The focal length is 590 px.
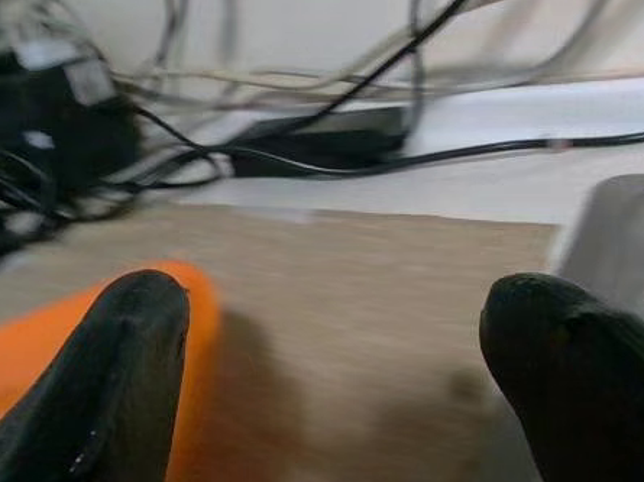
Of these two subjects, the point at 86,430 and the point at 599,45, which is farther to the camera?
the point at 599,45

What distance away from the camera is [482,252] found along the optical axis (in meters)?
0.281

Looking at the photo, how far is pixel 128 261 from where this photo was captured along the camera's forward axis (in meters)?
0.354

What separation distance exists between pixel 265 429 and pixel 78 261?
230 mm

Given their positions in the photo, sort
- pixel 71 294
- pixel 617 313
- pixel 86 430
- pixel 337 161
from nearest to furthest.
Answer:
pixel 86 430 < pixel 617 313 < pixel 71 294 < pixel 337 161

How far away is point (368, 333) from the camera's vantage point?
0.780 feet

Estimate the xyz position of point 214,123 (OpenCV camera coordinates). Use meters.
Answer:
(-0.099, -0.108, 0.530)

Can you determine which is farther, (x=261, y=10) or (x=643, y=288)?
(x=261, y=10)

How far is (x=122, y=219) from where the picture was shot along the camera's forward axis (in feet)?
1.394

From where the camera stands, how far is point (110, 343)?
71 mm

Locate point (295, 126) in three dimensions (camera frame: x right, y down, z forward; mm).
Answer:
(-20, -85, 430)

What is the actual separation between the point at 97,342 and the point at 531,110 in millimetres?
374

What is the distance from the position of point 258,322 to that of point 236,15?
0.314 meters

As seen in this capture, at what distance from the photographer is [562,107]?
382 millimetres

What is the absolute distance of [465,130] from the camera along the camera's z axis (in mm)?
409

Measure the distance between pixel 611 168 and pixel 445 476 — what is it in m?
0.241

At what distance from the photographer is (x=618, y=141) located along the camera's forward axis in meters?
0.360

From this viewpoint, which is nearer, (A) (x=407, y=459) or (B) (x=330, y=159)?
(A) (x=407, y=459)

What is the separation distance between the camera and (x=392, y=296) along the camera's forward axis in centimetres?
26.1

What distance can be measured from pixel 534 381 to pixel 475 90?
0.360 meters

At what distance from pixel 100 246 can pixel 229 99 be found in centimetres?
19.6

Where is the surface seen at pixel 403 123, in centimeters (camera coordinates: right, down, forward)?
(5.7, -8.3, 41.3)

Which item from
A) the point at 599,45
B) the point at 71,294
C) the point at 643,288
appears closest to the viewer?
the point at 643,288
